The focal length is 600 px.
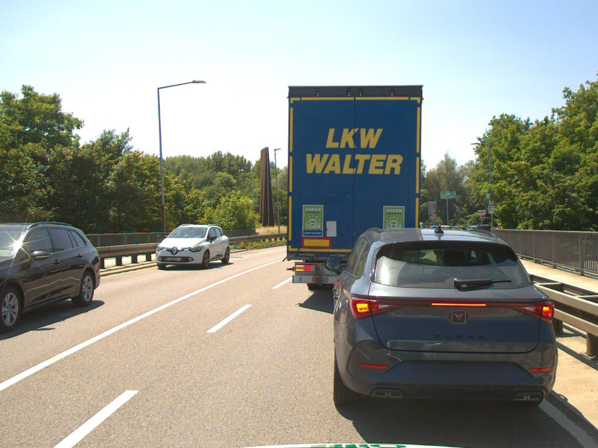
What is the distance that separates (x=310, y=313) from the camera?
10.8 meters

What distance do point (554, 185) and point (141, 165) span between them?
90.9 ft

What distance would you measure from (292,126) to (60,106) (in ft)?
86.7

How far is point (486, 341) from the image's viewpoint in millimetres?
4053

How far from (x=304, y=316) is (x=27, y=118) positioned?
3007 centimetres

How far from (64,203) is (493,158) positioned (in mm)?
38773

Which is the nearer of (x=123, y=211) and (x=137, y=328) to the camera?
(x=137, y=328)

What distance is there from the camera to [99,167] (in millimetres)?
31517

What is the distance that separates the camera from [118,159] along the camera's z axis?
120 feet

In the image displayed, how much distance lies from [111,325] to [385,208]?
5.24 meters

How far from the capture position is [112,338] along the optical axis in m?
8.18

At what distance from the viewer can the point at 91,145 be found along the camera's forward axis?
102 ft

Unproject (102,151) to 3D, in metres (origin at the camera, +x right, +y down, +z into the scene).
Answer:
(-10.00, -3.53, 31.28)

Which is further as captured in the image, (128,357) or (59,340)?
(59,340)

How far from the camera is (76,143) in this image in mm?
30883

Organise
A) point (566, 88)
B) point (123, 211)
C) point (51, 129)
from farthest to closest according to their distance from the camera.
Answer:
point (566, 88)
point (51, 129)
point (123, 211)

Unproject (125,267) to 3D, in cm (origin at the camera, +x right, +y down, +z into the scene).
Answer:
(-572, 138, 2024)

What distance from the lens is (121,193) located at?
33.0 meters

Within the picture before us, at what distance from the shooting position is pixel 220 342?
7772mm

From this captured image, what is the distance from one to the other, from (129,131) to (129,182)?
508cm

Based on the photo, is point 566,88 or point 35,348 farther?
point 566,88

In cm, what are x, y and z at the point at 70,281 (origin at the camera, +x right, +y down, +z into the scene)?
(-388, 93, 1047)

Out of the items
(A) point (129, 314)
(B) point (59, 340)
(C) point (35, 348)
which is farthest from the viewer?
(A) point (129, 314)
